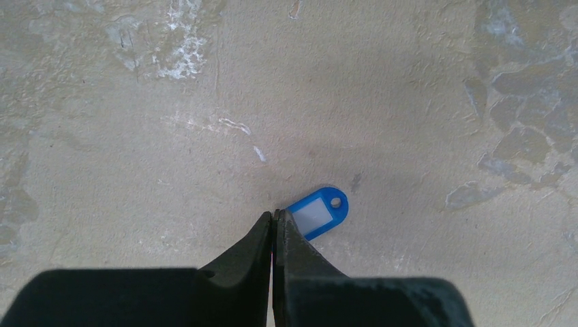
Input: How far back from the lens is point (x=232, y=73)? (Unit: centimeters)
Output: 14.6
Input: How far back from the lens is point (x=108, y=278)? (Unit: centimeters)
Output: 3.3
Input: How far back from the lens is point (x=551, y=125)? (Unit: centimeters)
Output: 15.6
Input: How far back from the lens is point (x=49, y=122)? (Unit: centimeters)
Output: 14.6
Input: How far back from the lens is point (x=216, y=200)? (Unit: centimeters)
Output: 15.6
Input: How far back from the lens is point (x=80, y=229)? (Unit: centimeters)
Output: 15.5
